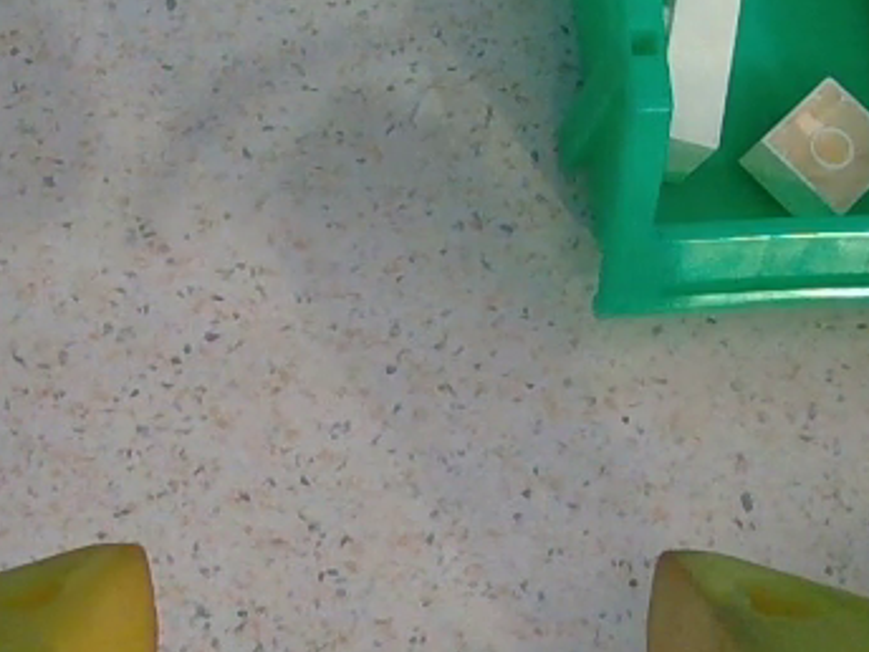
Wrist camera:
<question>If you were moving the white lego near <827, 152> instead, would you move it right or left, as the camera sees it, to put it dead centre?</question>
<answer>left</answer>
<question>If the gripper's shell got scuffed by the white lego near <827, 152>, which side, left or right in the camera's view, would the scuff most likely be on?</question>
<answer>right</answer>
